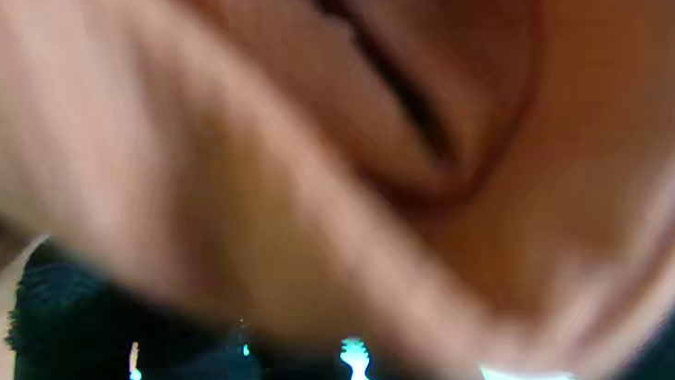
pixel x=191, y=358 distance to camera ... 8.9 cm
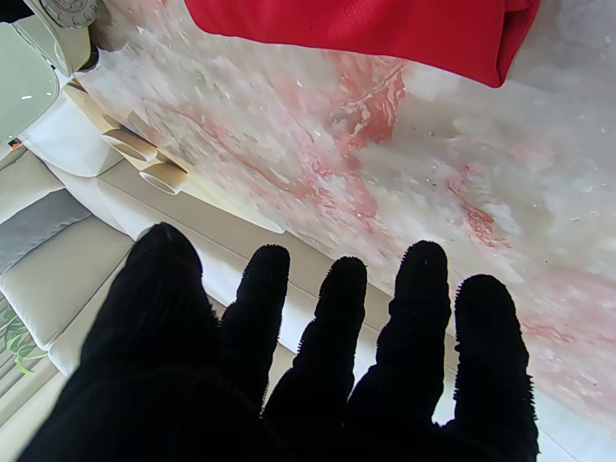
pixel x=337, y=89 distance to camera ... 24.1 cm
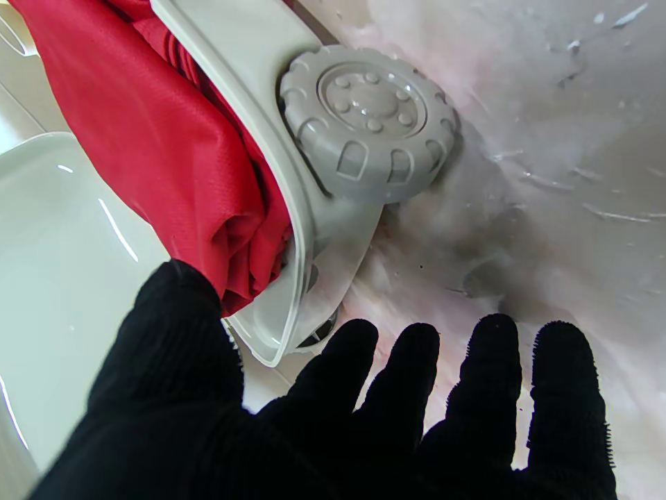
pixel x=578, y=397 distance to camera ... 9.9 cm
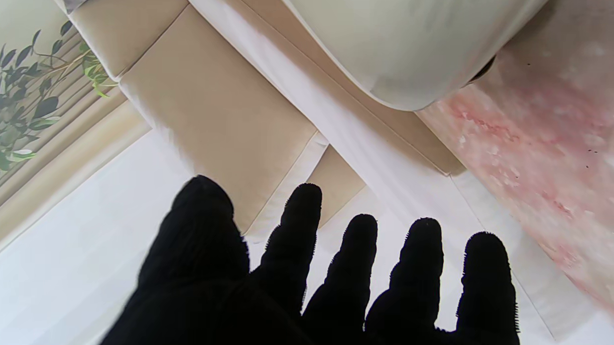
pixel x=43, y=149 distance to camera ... 60.1 cm
